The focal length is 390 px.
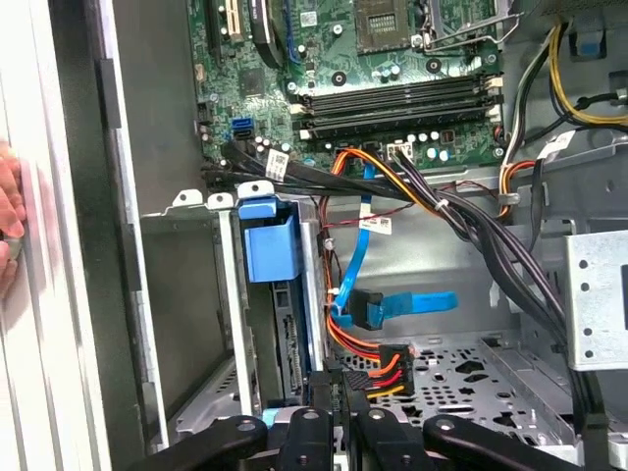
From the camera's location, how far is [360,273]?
33.9 centimetres

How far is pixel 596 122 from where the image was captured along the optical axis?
0.257 metres

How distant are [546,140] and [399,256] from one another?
14.7cm

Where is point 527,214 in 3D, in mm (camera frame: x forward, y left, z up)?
(262, -146, 17)

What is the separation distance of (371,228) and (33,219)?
0.324 m

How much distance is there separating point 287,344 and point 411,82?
0.228 meters

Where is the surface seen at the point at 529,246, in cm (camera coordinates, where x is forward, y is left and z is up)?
(23.5, -13.2, -0.4)

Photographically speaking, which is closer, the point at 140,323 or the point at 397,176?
the point at 140,323

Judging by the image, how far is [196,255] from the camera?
0.996 ft

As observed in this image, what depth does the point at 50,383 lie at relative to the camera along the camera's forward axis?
0.381m

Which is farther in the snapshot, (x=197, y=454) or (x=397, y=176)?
(x=397, y=176)

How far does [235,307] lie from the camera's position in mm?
192

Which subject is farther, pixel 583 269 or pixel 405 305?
pixel 405 305

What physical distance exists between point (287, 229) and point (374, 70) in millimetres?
191

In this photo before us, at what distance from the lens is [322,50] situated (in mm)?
313

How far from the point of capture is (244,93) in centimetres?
32.1

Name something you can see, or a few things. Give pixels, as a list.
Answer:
- blue cable (417, 303)

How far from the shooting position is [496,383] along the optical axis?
0.255 meters
